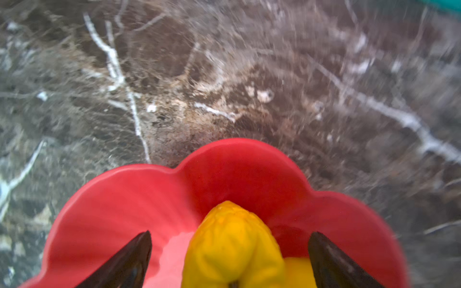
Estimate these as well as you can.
What's the move from fingertips to the red flower-shaped fruit bowl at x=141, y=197, per gripper axis? Measure in centimeters. Answer in JSON. Count right and up and forward as positive.
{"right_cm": -5.9, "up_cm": 0.8, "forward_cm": 2.5}
For this image, determine the depth of the bumpy yellow fruit at x=233, y=253. Measure in centimeters. Answer in JSON.
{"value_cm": 8.2}
